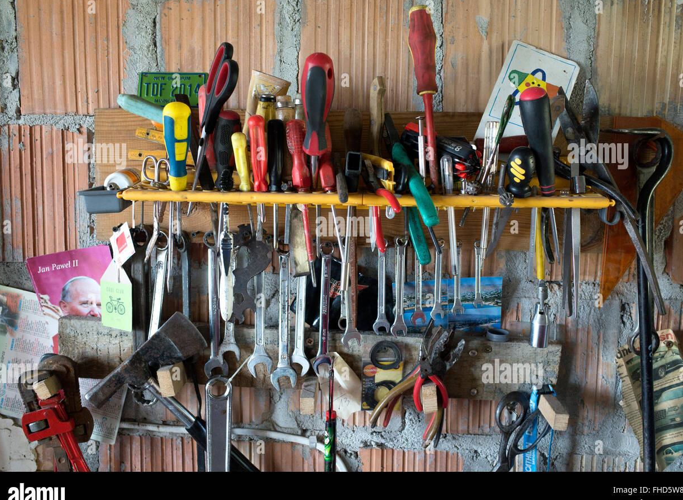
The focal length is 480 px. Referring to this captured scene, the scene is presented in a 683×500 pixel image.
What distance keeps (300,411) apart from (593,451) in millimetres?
628

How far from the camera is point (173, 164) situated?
759 millimetres

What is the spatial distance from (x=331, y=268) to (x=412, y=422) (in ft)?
1.25

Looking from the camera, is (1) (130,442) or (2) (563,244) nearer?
(2) (563,244)

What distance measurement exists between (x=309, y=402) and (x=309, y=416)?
14 cm

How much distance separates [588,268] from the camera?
963 millimetres

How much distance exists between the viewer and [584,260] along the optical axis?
958 millimetres

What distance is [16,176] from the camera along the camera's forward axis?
1030 mm

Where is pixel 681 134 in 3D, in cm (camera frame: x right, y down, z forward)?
(64, -22, 91)

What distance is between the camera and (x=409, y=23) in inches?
34.3

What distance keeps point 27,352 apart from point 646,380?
1.27 metres

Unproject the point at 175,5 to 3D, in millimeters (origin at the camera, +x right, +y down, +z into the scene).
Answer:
(-329, -484, 969)

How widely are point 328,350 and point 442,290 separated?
26 cm

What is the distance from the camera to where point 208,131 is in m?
0.77

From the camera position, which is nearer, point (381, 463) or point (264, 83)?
point (264, 83)

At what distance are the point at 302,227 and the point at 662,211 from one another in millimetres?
699

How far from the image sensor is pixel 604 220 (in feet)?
2.77

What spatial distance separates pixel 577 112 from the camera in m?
0.93

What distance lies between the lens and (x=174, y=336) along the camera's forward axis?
3.07ft

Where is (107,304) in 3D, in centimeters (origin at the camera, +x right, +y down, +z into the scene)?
(-47, 11, 98)
